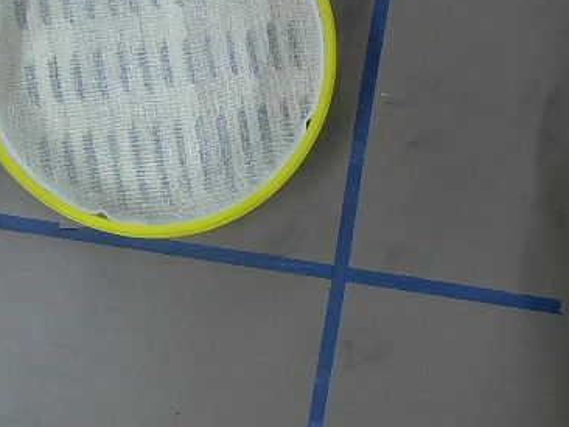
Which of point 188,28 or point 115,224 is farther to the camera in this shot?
point 188,28

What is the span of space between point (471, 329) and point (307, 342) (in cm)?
11.2

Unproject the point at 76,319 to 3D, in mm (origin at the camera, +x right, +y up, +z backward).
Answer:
(-137, -70, -480)

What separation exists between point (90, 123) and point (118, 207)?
0.056m

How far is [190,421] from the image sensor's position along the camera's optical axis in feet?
1.583

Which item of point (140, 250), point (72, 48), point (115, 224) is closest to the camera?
point (115, 224)

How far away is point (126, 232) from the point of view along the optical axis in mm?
421

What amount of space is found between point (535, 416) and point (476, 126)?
0.202m

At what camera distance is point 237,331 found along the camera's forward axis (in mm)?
482

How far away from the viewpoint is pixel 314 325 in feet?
1.586

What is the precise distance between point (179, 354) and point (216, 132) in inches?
5.91

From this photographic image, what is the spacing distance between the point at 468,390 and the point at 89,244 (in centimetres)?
27.3

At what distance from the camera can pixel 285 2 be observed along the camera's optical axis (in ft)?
1.481

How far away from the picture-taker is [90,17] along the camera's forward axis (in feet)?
1.480

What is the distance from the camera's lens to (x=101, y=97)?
45.3 cm

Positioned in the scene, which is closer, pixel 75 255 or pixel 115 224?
pixel 115 224

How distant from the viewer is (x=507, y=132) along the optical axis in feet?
1.596

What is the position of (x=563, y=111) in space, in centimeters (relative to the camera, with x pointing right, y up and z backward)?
(19.2, 7.1, -48.8)

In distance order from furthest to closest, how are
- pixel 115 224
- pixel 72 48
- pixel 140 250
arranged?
pixel 140 250
pixel 72 48
pixel 115 224

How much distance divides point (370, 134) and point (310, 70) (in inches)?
2.51

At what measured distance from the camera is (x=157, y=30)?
1.487 ft

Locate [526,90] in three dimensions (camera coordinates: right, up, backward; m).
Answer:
(0.166, 0.084, -0.486)

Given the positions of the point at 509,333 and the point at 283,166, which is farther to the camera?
the point at 509,333
